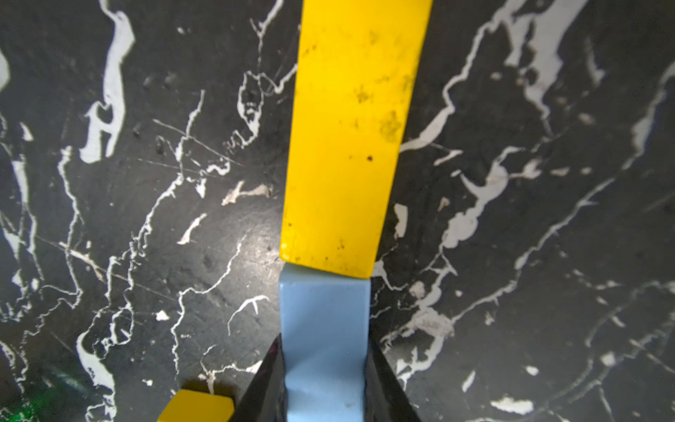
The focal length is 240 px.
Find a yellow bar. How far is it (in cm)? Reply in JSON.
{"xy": [362, 128], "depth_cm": 5.9}
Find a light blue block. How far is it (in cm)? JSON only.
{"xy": [324, 301], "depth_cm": 7.1}
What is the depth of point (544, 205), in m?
0.071
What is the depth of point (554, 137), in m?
0.066
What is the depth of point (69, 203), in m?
0.092
